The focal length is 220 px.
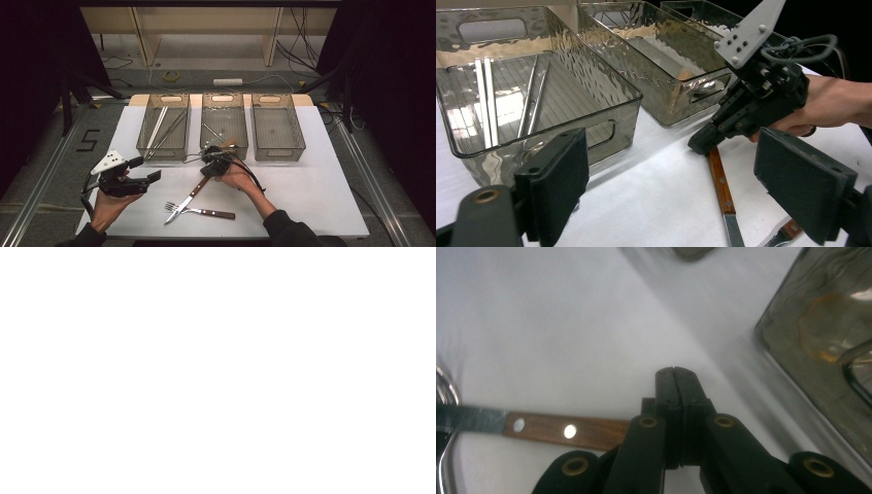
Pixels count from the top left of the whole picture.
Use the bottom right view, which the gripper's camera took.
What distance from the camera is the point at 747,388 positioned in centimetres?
10.8

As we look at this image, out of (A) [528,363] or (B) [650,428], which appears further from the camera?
(A) [528,363]

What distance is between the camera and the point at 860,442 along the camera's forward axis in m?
0.088

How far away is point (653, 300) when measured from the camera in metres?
0.128

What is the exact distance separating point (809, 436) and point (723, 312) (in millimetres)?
72

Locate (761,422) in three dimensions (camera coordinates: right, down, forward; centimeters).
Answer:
(5.0, 2.4, 10.3)

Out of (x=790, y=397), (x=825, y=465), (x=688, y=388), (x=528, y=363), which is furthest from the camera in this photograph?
(x=528, y=363)

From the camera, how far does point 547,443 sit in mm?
115

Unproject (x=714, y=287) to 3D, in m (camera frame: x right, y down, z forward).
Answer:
(0.035, -0.047, 0.125)

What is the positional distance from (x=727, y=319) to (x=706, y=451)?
0.077 m

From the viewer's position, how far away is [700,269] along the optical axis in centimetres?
12.9

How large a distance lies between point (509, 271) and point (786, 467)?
186 mm

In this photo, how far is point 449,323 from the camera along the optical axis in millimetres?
145

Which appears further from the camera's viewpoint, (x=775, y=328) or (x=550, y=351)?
(x=550, y=351)

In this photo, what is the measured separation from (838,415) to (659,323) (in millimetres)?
91

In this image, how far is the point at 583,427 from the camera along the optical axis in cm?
10.2

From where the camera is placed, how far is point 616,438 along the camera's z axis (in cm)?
8.5
